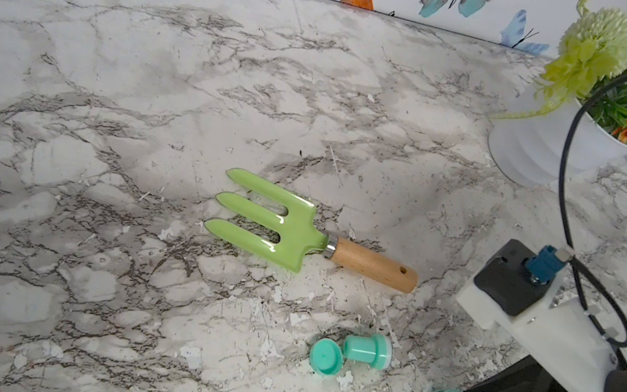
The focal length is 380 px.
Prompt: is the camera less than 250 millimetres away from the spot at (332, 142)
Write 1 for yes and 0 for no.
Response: 0

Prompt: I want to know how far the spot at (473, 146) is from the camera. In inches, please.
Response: Looks like 20.7 inches.

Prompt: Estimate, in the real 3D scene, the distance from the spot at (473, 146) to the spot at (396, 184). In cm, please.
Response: Best guess: 15.8 centimetres.

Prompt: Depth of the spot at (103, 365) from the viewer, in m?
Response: Around 0.230 metres.

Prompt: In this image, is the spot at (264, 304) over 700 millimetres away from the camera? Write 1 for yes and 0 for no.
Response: 0

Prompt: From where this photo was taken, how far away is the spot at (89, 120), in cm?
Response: Depth: 29.8 centimetres.

